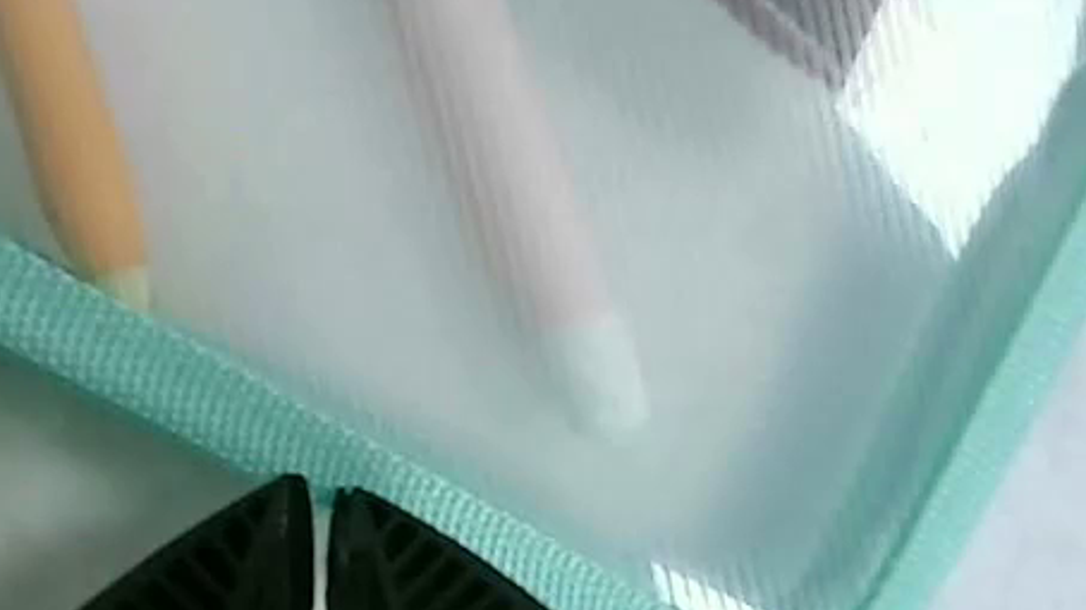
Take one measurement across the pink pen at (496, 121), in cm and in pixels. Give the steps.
Real size ≈ 1.8 cm
Edges: (438, 142), (542, 105)
Size in the image = √((542 - 438)² + (142 - 105)²) = 110 px
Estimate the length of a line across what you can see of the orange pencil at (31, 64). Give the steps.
Real size ≈ 1.2 cm
Edges: (0, 74), (86, 47)
Size in the image = √((86 - 0)² + (74 - 47)²) = 90 px
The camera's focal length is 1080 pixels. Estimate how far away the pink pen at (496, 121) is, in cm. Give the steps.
Depth = focal length × real size / size in the image = 1080 × 1.8 / 110 = 17.7 cm
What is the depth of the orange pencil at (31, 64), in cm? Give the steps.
Depth = focal length × real size / size in the image = 1080 × 1.2 / 90 = 14.4 cm
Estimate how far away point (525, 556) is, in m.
0.160
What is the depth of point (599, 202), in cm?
17.5
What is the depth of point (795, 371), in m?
0.186
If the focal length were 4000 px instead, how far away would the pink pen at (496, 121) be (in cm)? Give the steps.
Depth = focal length × real size / size in the image = 4000 × 1.8 / 110 = 65.5 cm
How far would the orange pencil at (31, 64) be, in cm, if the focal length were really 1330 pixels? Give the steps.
Depth = focal length × real size / size in the image = 1330 × 1.2 / 90 = 17.7 cm
